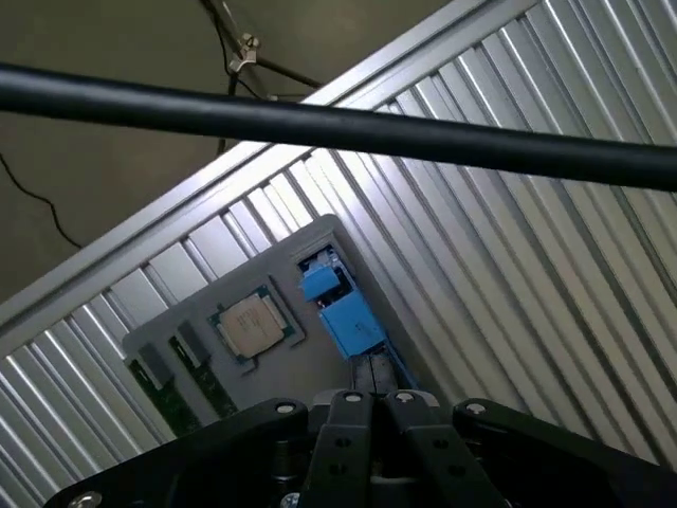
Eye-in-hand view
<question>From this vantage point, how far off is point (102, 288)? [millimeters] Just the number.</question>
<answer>340</answer>
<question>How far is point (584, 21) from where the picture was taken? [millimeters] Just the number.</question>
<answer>328</answer>
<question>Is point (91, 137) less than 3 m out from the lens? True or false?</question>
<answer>True.</answer>
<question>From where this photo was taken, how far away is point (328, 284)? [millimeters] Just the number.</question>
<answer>174</answer>
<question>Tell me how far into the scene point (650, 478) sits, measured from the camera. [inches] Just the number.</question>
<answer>3.1</answer>
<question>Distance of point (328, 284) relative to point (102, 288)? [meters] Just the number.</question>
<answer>0.253</answer>
